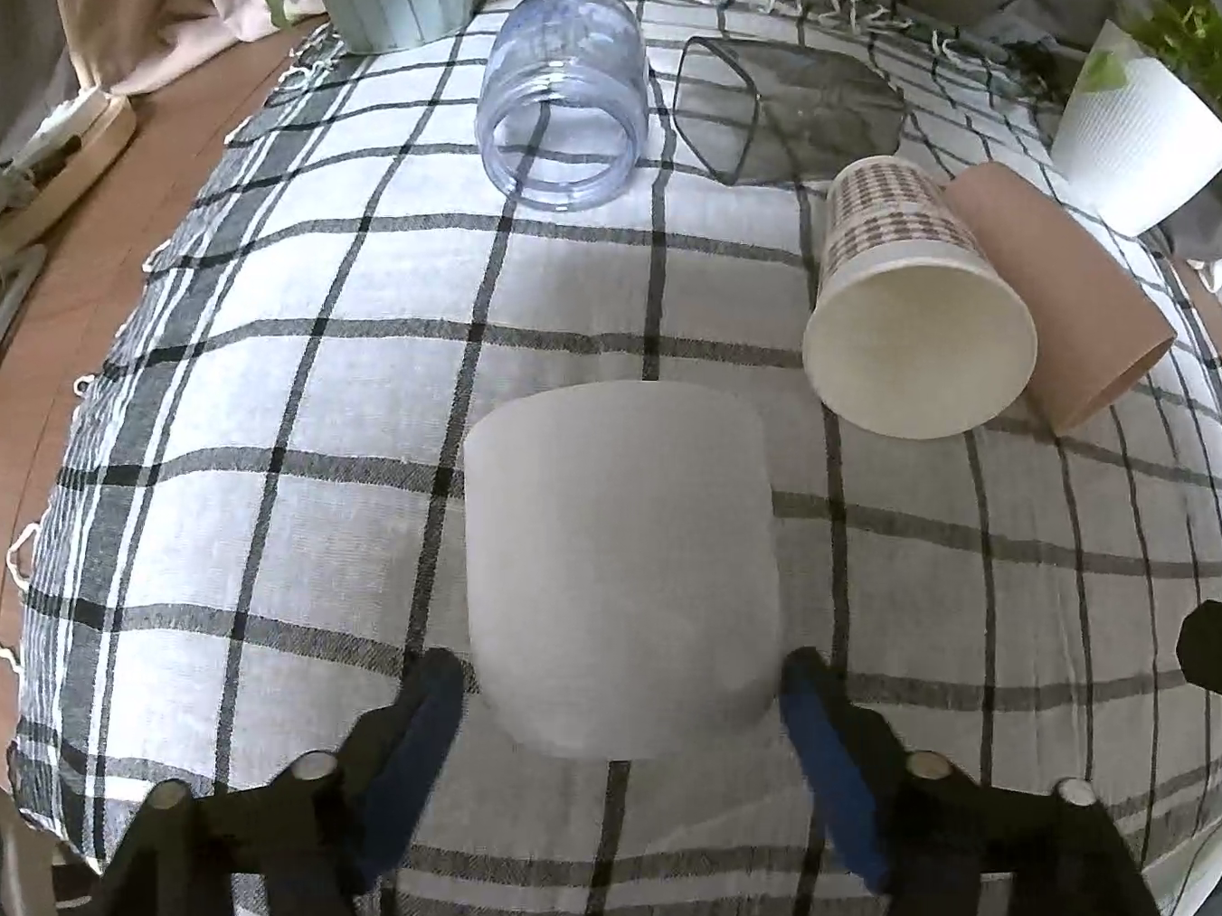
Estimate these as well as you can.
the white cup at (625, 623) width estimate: 59 millimeters.
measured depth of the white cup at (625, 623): 90 millimeters.
